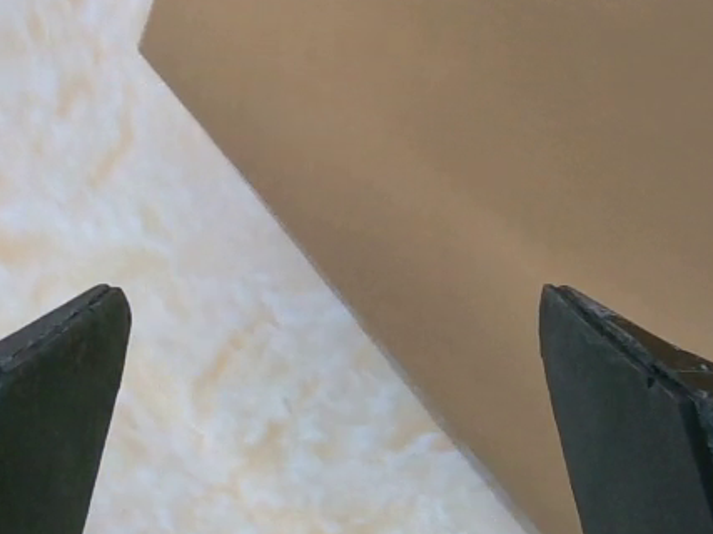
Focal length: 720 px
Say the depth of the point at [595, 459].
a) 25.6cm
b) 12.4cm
b

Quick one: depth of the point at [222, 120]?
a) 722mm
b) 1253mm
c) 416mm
c

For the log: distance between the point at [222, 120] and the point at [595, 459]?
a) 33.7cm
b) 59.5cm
a

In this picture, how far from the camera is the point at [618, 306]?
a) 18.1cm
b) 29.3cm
b

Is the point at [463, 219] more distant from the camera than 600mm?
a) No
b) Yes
a

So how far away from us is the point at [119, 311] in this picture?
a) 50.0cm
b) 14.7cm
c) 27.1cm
b

